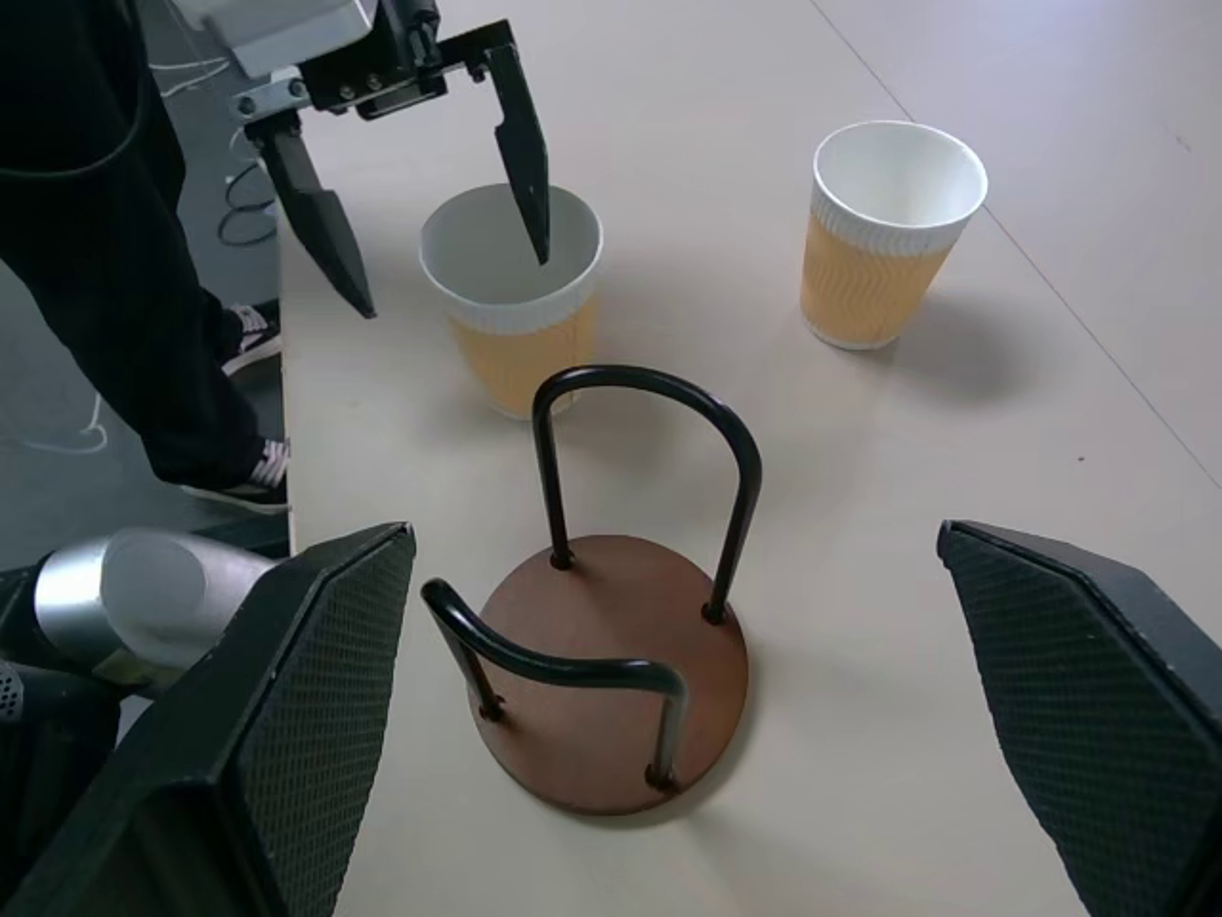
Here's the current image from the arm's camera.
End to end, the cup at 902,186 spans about 3.8 in.
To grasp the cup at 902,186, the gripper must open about 2.4 in.
